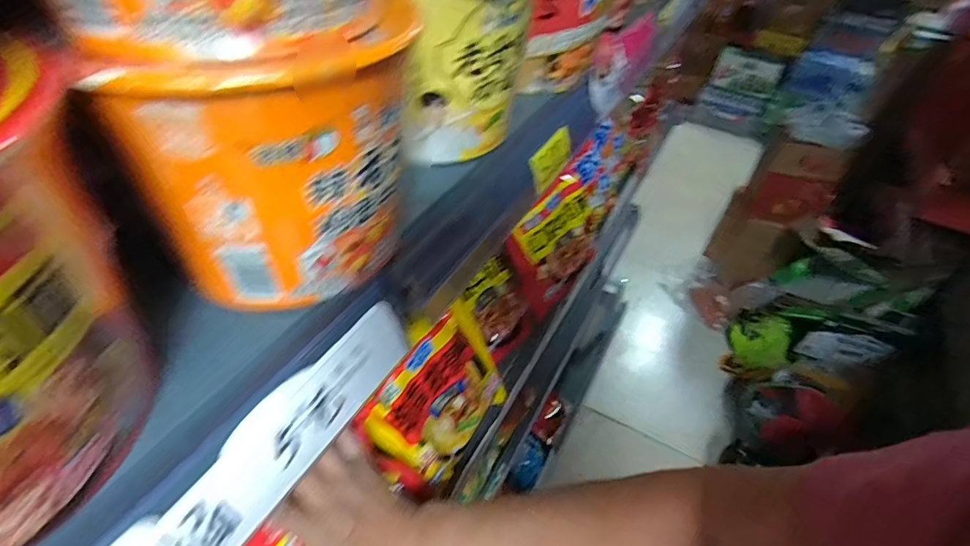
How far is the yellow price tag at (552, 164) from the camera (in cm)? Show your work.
Edge pixels: (566, 125), (539, 194)
True size ≈ 5.6 cm
Apparent size = √((566 - 539)² + (194 - 125)²) = 74 px
Focal length ≈ 490 px
Depth = focal length · true size / apparent size = 490 · 5.6 / 74 = 37.1 cm
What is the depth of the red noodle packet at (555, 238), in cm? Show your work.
Edge pixels: (571, 174), (539, 319)
True size ≈ 21.0 cm
Apparent size = √((571 - 539)² + (319 - 174)²) = 148 px
Depth = focal length · true size / apparent size = 490 · 21.0 / 148 = 69.5 cm
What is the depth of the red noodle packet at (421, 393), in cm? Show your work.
Edge pixels: (475, 319), (374, 448)
True size ≈ 17.0 cm
Apparent size = √((475 - 374)² + (448 - 319)²) = 164 px
Depth = focal length · true size / apparent size = 490 · 17.0 / 164 = 50.8 cm
